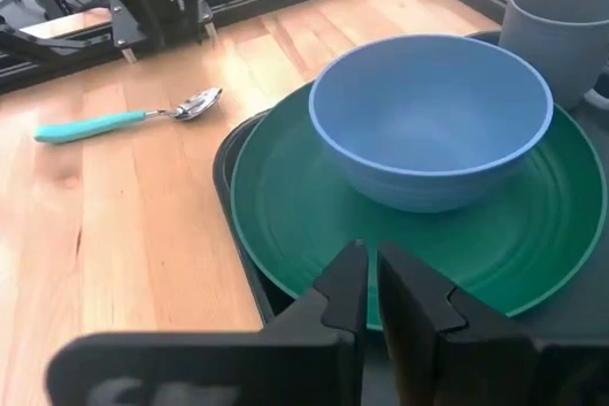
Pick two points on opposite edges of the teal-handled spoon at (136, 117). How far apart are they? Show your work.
Physical size ≈ 18.5 cm
Edges: (37, 140), (217, 100)
Size in the image = sqrt((217 - 37)^2 + (140 - 100)^2) = 184 px
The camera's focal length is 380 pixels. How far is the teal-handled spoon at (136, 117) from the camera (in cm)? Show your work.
Depth = focal length * physical size / size in the image = 380 * 18.5 / 184 = 38.2 cm
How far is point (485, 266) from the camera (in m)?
0.24
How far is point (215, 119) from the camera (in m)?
0.38
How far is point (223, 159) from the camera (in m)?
0.31
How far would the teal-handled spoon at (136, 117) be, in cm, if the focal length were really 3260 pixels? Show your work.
Depth = focal length * physical size / size in the image = 3260 * 18.5 / 184 = 327.8 cm
